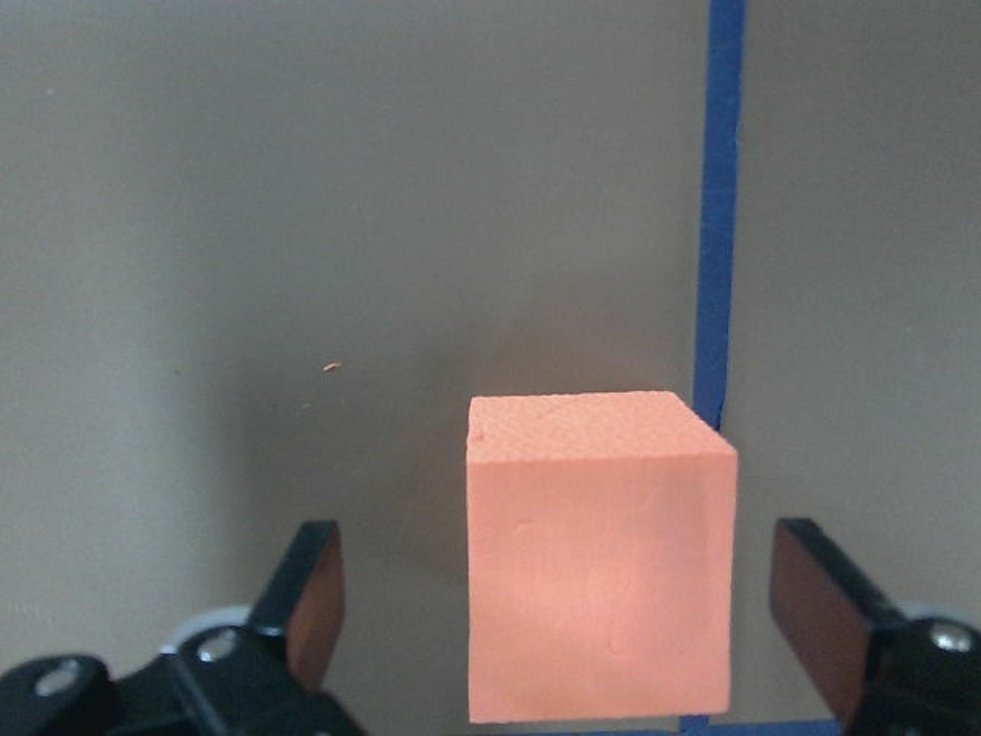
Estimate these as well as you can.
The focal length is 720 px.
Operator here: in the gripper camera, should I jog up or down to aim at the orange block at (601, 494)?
Up.
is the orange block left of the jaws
No.
